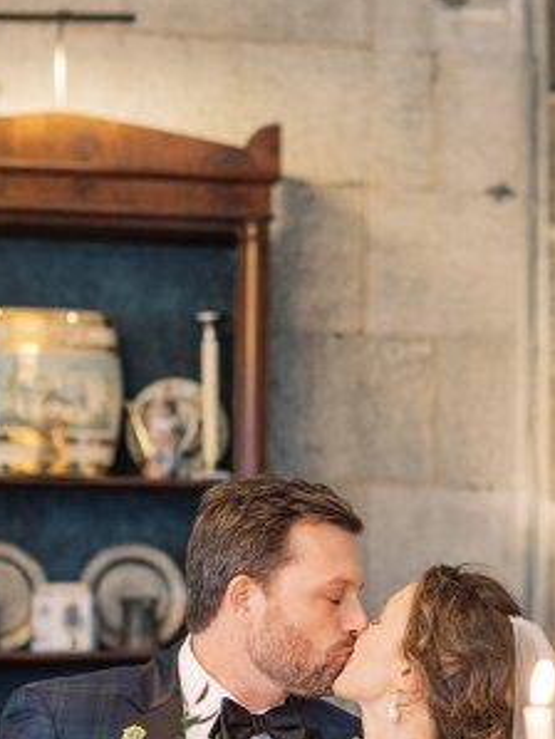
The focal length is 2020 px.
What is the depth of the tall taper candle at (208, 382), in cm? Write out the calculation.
Opposite edges: (208, 310), (211, 474)
Physical size ≈ 36.0 cm
Size in the image = √((211 − 208)² + (474 − 310)²) = 164 px
Distance = focal length × physical size / size in the image = 2020 × 36.0 / 164 = 443.4 cm
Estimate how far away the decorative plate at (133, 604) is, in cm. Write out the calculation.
Opposite edges: (132, 543), (132, 653)
Physical size ≈ 25.2 cm
Size in the image = 653 − 543 = 110 px
Distance = focal length × physical size / size in the image = 2020 × 25.2 / 110 = 462.8 cm
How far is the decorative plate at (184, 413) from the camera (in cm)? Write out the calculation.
Opposite edges: (125, 423), (228, 423)
Physical size ≈ 23.0 cm
Size in the image = 228 − 125 = 103 px
Distance = focal length × physical size / size in the image = 2020 × 23.0 / 103 = 451.1 cm
